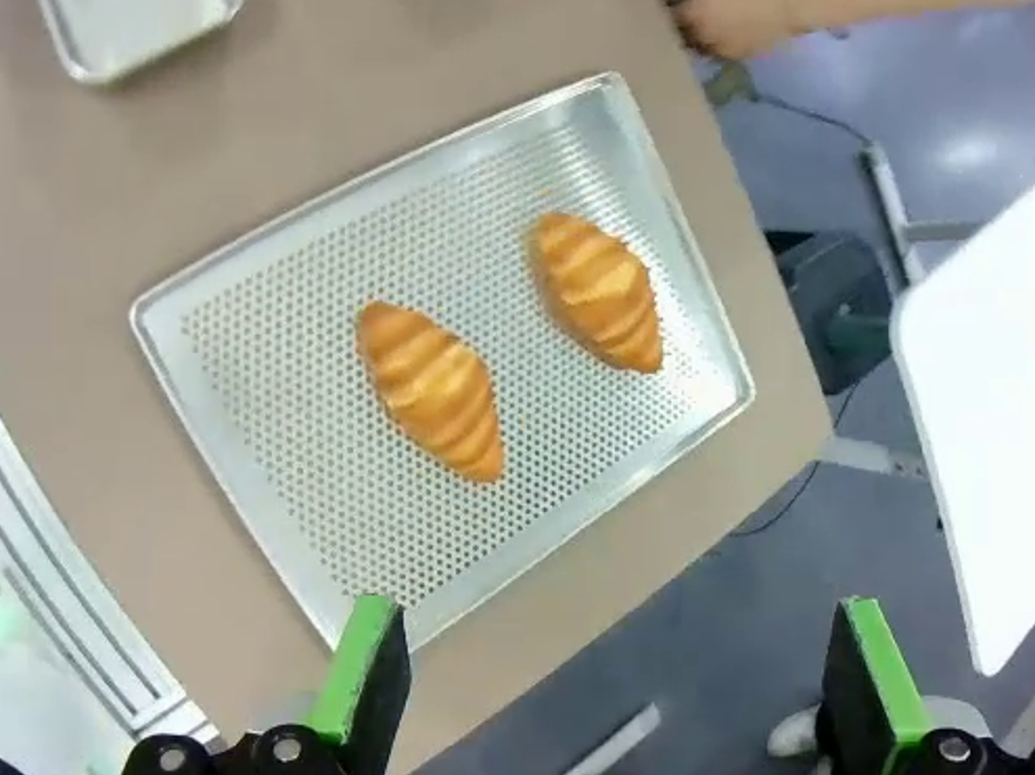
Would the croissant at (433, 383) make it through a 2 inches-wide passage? no
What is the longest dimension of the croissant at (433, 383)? about 5.5 inches
